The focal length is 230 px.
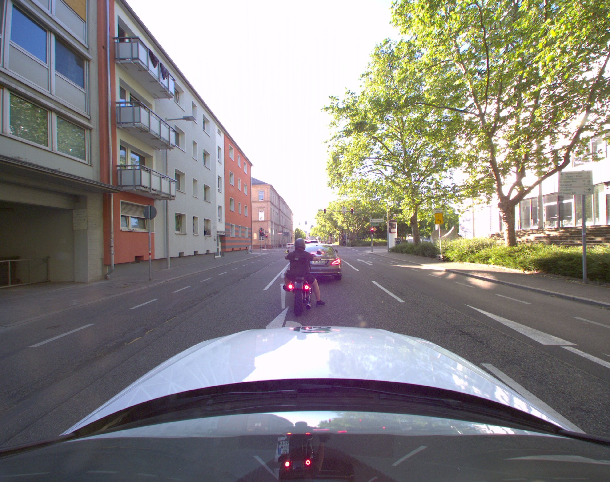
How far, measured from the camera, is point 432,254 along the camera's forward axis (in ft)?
53.6

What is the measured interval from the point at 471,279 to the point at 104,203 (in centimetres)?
1515

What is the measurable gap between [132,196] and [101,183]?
2499 millimetres

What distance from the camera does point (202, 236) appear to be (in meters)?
17.7

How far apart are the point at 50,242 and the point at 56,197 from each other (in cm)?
211

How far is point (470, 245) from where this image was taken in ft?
43.0

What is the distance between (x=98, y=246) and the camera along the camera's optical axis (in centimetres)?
925

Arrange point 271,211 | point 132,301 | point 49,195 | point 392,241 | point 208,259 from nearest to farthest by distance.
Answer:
point 132,301 → point 49,195 → point 208,259 → point 392,241 → point 271,211

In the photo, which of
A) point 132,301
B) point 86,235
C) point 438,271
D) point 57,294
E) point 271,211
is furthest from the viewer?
point 271,211

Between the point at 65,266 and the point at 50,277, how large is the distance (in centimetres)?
70

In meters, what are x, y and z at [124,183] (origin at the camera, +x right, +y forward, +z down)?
(-8.11, 9.99, -2.41)

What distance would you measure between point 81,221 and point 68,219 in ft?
2.46

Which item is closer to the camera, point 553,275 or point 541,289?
point 541,289

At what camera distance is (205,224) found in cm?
1881

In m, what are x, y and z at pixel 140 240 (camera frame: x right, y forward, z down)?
(-8.36, 11.28, 0.04)

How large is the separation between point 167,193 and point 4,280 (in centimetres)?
646

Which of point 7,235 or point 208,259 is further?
point 208,259

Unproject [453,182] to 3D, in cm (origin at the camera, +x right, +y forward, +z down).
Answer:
(1225, 1935, -478)

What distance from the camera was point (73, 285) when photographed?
8379mm

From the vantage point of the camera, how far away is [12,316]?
17.0 ft

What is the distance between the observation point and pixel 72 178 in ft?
24.1

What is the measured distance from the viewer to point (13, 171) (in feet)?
20.7

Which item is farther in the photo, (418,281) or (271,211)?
(271,211)
